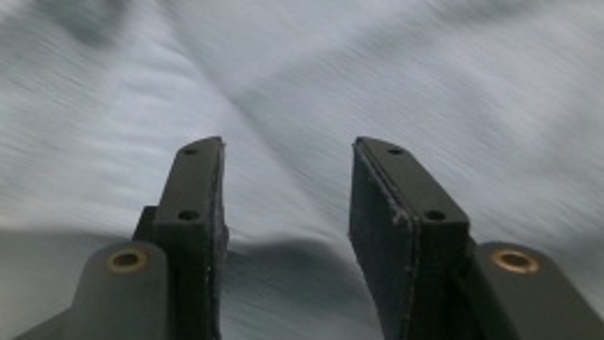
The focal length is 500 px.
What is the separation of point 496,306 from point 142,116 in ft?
0.601

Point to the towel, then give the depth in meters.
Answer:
[475,33], 0.239 meters

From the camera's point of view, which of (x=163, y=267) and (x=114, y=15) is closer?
(x=163, y=267)

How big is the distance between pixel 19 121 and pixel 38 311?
0.092m

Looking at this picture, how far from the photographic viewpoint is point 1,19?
0.767 feet

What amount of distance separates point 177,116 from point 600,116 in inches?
6.78

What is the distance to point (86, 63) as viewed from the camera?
0.777 ft

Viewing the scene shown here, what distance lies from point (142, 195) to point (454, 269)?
0.472 feet

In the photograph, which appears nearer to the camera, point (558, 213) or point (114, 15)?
point (558, 213)

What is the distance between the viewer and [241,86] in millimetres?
225

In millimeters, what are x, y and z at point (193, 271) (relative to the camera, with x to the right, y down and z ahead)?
(-17, 15, 75)

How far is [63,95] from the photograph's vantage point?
225 mm

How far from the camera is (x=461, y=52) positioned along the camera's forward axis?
9.17 inches

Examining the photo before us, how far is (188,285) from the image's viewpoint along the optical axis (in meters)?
0.076

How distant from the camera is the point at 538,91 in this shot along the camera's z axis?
219 millimetres

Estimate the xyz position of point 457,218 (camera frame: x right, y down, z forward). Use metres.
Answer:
(0.022, 0.007, 0.076)

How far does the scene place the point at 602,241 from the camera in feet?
0.592

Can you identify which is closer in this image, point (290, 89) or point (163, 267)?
point (163, 267)
